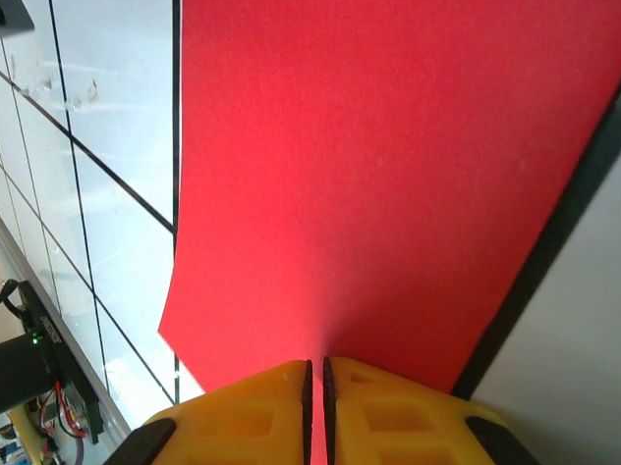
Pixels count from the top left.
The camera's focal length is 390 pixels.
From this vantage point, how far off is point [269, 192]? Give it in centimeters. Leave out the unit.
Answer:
9.4
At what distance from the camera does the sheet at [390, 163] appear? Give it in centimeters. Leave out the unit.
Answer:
6.9
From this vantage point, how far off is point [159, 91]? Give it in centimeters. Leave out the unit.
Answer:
11.7
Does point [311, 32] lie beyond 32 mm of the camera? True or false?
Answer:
true
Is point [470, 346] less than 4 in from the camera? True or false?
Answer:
true
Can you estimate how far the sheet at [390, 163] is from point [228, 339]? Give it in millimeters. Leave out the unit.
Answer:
86
